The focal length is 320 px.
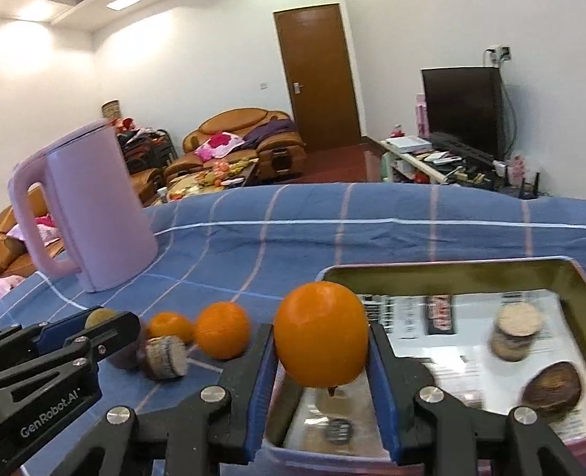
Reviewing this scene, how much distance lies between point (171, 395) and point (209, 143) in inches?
140.81

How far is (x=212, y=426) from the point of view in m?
0.067

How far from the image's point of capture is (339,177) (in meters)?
3.226

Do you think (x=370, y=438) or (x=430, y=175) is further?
(x=430, y=175)

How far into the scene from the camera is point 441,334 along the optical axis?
0.210 m

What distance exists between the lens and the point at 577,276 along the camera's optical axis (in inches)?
6.37

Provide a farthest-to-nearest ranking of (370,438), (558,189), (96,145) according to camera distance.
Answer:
(558,189), (96,145), (370,438)

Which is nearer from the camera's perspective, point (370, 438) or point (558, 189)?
point (370, 438)

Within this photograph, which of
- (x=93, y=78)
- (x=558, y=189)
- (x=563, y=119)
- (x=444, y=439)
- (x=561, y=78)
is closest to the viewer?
(x=444, y=439)

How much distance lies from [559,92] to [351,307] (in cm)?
141.9

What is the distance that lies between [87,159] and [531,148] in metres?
1.604

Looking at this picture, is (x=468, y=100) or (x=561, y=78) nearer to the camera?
(x=561, y=78)

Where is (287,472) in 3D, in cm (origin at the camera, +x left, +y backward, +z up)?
(0.5, -12.5, -11.3)

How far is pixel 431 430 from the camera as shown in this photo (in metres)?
0.062

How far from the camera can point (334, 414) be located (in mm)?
174

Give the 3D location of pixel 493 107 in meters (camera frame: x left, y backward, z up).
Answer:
(-0.898, -1.165, 0.610)

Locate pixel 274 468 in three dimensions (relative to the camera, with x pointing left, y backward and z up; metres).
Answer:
(0.013, -0.149, -0.131)

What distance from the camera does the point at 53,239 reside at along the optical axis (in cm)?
184.3

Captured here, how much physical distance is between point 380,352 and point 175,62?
4681mm

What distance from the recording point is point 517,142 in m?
1.230

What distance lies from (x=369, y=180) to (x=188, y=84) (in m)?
2.798

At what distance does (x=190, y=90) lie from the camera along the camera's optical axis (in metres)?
3.893

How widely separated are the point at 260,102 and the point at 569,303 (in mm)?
4344
